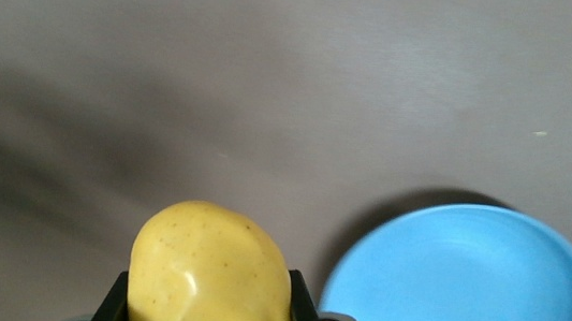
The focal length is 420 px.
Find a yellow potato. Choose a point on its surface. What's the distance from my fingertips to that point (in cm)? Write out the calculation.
Where the fingertips would meet: pixel (211, 289), depth ≈ 16.4 cm
Yellow potato: pixel (207, 303), depth ≈ 12.3 cm
Ahead = object depth - fingertip depth = 12.3 - 16.4 = -4.1 cm
Right of the fingertips ≈ 0.2 cm
Down from the fingertips ≈ -1.1 cm
Distance = sqrt(ahead^2 + right^2 + down^2) = sqrt((-4.1)^2 + 0.2^2 + (-1.1)^2) = 4.2 cm
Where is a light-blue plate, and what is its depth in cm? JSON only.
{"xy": [456, 287], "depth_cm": 32.0}
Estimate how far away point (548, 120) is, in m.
0.293
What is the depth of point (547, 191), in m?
0.304
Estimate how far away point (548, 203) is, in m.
0.306
